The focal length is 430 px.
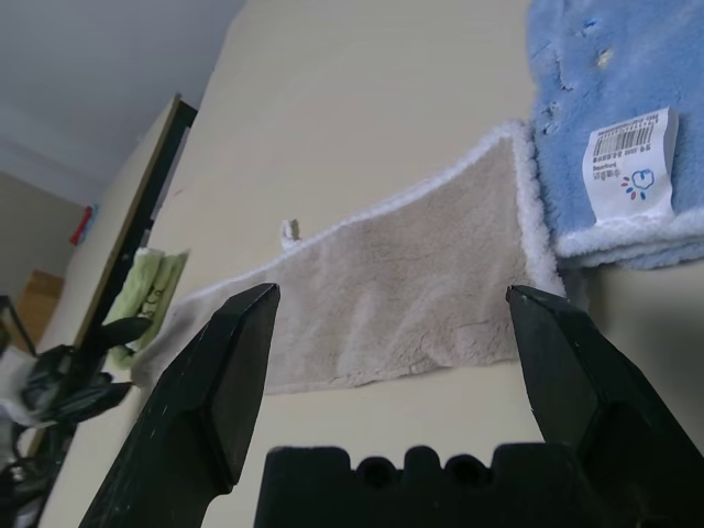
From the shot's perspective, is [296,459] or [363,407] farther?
[363,407]

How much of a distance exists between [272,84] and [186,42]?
104.1cm

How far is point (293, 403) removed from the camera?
0.291 metres

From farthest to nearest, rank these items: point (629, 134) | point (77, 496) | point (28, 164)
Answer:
point (28, 164) → point (77, 496) → point (629, 134)

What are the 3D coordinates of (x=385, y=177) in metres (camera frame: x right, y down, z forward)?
(0.031, -0.064, 0.324)

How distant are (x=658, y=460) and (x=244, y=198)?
52.7cm

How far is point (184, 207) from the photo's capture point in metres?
0.782

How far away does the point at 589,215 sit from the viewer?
0.499 ft

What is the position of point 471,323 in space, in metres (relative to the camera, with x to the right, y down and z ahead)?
(0.058, 0.028, 0.197)

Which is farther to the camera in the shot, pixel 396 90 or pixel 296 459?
pixel 396 90

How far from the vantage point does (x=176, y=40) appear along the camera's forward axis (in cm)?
148.8

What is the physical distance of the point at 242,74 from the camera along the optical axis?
0.892m

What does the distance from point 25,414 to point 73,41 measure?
1.544m

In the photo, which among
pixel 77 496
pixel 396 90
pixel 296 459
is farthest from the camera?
pixel 77 496

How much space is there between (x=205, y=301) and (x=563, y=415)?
1.415 feet

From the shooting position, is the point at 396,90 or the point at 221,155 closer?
the point at 396,90

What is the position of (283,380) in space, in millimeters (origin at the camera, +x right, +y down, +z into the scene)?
(-43, 82, 305)

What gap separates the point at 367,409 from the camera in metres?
0.239

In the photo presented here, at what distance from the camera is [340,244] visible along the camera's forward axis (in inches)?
12.01

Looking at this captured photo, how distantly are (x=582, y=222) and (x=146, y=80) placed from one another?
185.4 centimetres

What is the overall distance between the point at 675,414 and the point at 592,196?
76 millimetres

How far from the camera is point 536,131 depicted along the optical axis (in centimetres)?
18.2

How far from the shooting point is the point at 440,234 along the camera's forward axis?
23.7cm
